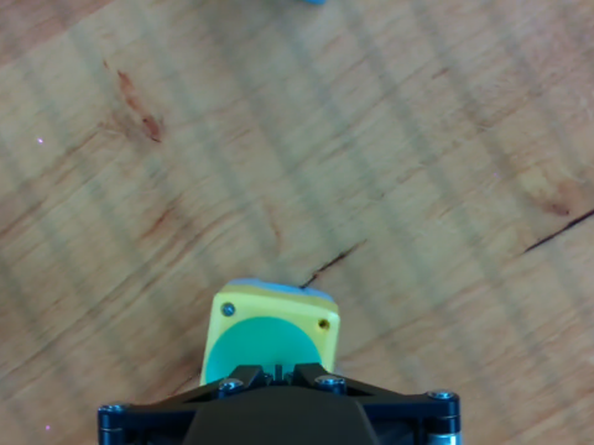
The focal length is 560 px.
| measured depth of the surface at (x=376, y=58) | 37 cm |
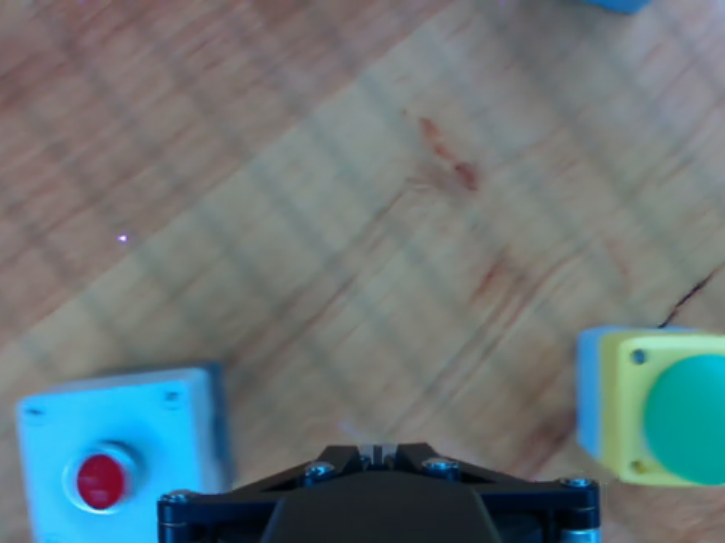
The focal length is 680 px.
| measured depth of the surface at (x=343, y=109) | 39 cm |
